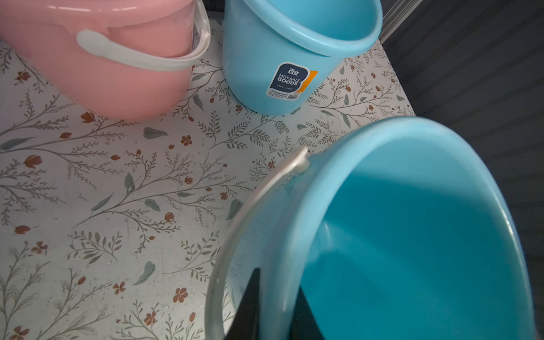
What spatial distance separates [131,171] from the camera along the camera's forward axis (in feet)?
0.853

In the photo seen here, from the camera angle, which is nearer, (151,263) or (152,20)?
(152,20)

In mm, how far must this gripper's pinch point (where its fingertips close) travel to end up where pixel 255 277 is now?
14

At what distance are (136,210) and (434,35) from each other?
0.779m

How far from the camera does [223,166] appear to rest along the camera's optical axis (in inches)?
12.03

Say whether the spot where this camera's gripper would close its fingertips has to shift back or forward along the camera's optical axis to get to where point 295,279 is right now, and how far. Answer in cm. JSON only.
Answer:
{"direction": "back", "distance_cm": 3.0}

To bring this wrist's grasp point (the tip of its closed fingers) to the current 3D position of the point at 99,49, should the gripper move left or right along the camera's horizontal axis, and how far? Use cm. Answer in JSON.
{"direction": "left", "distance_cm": 11.9}

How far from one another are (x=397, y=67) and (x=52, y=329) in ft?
2.911

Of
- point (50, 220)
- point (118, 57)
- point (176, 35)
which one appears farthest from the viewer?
point (50, 220)

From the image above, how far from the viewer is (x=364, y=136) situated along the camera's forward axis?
8.3 centimetres

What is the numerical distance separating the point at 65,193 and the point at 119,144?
7.9cm

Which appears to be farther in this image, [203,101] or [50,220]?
[203,101]

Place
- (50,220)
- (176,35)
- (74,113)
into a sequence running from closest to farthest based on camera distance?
(176,35)
(50,220)
(74,113)

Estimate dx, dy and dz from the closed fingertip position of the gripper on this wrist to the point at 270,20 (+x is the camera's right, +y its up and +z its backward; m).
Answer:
(-0.002, 0.184, -0.087)

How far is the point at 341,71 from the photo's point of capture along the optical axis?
0.477m

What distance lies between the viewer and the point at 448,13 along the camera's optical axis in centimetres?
48.5

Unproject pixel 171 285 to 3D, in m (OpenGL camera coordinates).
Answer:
(-0.126, -0.137, -0.240)

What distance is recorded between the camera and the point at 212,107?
0.328 metres

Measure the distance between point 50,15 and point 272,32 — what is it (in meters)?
0.166

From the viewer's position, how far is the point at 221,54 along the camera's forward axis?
1.196 feet

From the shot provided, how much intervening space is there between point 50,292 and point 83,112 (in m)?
0.205

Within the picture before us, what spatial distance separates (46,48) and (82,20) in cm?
5.6

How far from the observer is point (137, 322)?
0.720ft

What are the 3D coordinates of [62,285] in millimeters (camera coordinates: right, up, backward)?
(-228, -118, -207)

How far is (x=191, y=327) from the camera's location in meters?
0.235

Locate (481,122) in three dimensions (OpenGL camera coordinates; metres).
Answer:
(0.517, 0.109, -0.470)

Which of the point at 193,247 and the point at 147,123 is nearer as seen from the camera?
the point at 193,247
